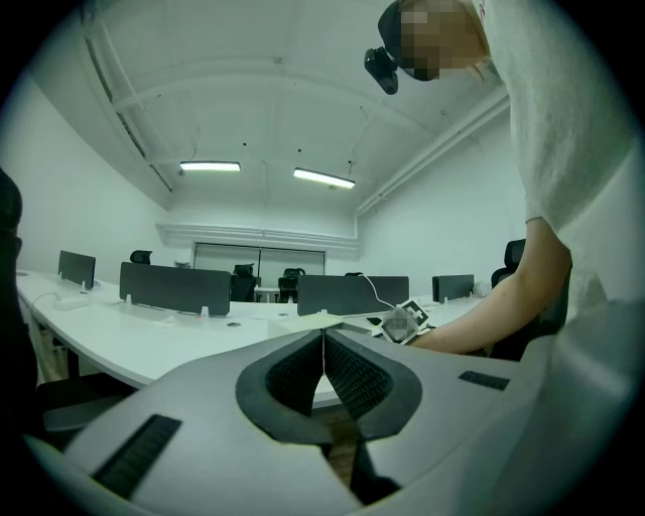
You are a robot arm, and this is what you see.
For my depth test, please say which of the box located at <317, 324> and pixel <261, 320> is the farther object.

pixel <261, 320>

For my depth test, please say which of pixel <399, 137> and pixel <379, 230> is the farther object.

pixel <379, 230>

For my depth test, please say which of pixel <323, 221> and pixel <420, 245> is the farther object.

pixel <323, 221>

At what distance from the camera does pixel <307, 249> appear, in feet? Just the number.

13.0

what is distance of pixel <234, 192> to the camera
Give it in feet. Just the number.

11.4

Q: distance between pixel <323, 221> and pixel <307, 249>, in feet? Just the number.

2.9

